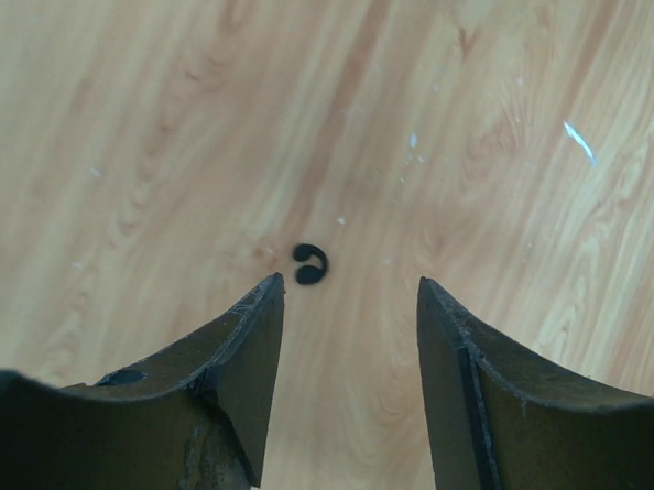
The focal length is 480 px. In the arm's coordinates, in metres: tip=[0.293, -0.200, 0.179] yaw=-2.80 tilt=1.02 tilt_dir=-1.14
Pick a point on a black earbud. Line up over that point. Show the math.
Black earbud: at (312, 274)
Where the gripper would land: (385, 288)
Gap right in the picture ~ -0.046 m
Gap up in the picture ~ 0.008 m
Picture right, in the arm's axes = (cos(yaw), sin(yaw)) = (cos(-2.80), sin(-2.80)) = (-0.942, -0.335)
Picture up, in the arm's axes = (-sin(yaw), cos(yaw)) = (0.335, -0.942)
Move = gap right * picture right + gap up * picture up = -0.046 * (-0.942, -0.335) + 0.008 * (0.335, -0.942) = (0.046, 0.008) m
New position = tip + move = (0.293, -0.200) + (0.046, 0.008) = (0.339, -0.192) m
Distance to move = sqrt(0.046**2 + 0.008**2) = 0.047 m
Lined up before the move (within 0.02 m)? 0.047 >= 0.02, so no
